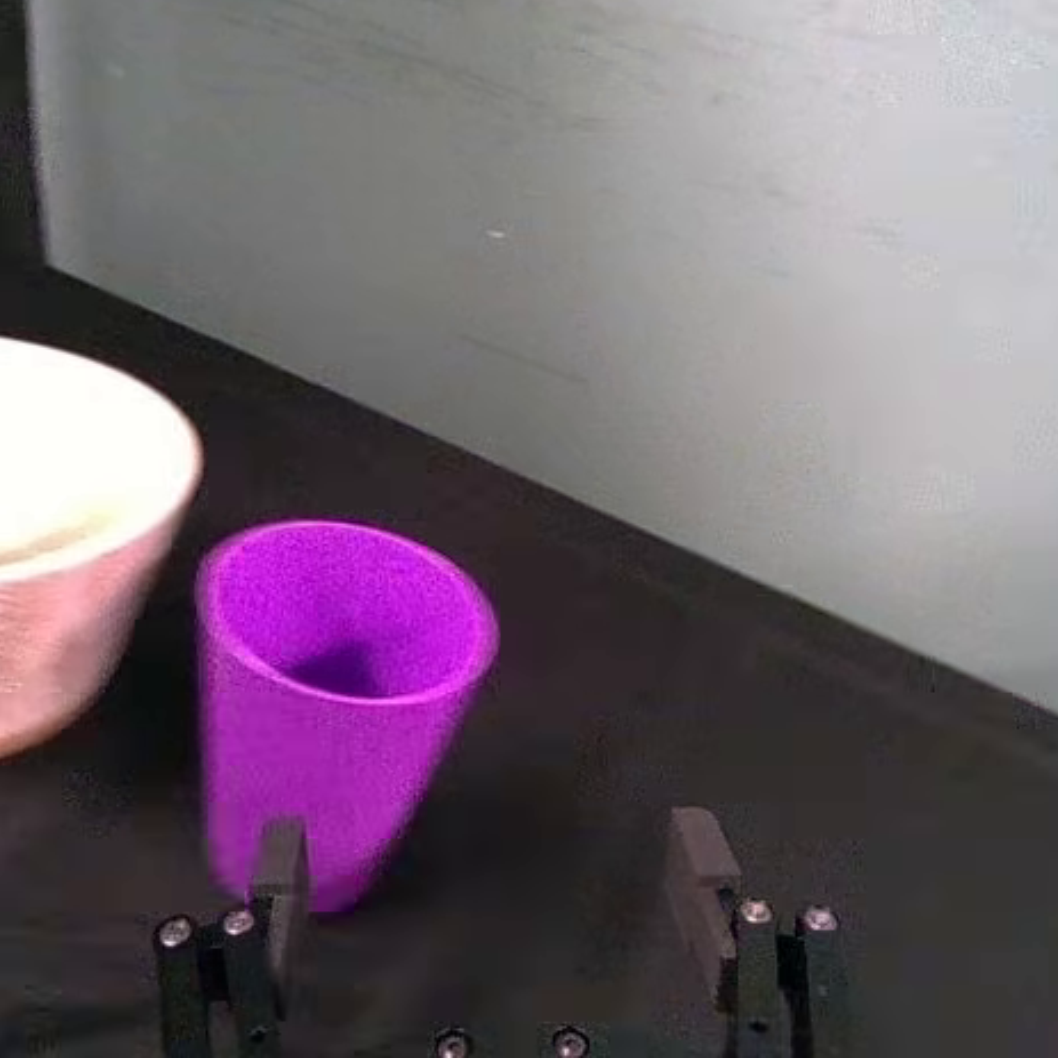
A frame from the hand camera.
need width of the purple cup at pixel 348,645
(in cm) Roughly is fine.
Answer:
about 6 cm
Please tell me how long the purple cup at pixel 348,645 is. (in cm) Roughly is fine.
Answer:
about 10 cm
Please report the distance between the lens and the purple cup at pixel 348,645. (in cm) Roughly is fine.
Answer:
about 24 cm
